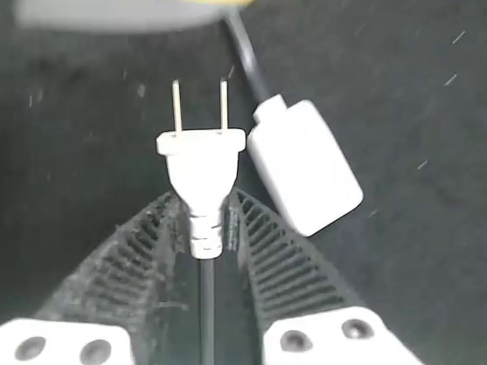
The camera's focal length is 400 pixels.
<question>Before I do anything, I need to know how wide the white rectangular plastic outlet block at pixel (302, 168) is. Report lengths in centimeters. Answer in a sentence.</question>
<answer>The white rectangular plastic outlet block at pixel (302, 168) has a width of 3.4cm.</answer>
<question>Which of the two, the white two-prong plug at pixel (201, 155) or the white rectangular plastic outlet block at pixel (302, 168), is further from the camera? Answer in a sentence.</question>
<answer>Of the white two-prong plug at pixel (201, 155) and the white rectangular plastic outlet block at pixel (302, 168), the one with the larger depth is the white rectangular plastic outlet block.</answer>
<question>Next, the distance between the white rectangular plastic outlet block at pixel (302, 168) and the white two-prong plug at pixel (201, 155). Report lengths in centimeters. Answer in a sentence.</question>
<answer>Measured point to point, the white rectangular plastic outlet block at pixel (302, 168) and the white two-prong plug at pixel (201, 155) are 6.3cm apart.</answer>
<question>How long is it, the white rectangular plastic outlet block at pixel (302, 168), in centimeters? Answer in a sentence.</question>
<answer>Physically, the white rectangular plastic outlet block at pixel (302, 168) is about 5.7cm in length.</answer>
